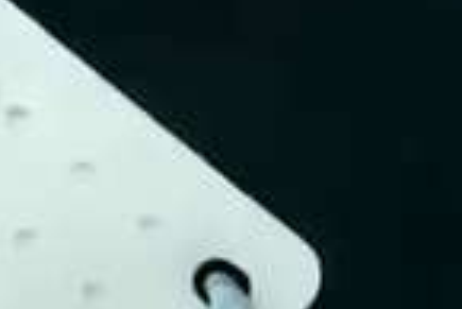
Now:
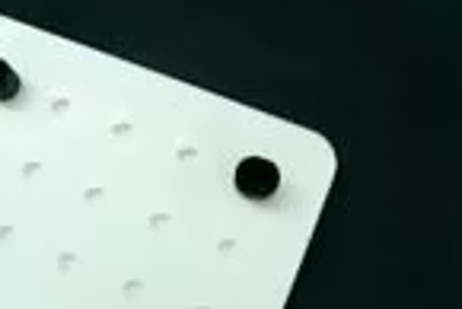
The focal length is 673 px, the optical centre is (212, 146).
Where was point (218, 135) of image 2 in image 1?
[191, 212]
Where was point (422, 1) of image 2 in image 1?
out of view
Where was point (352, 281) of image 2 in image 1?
out of view
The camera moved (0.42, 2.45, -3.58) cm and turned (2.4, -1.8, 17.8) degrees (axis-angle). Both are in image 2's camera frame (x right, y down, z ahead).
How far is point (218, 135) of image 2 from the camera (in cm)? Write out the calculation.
Match in image 1: (191, 212)
Lens distortion: small
Without the rotation = (191, 212) rotated by (-2.4, 1.8, -17.8) degrees = (237, 240)
Shift in y = 240 - 135 = 105 px
Pixels from centre = 240 - 146 = 94 px
Depth = (focal length * move down - pixels from centre * move ahead) / shift = (673 * 2.45 - 94 * (-3.58)) / 105 = (1648.85 - (-336.52)) / 105 = 1985.37 / 105 = 18.9 cm
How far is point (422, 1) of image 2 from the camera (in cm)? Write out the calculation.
Match in image 1: out of view, so can't triangulate
Depth by eye ~ 20.7 cm
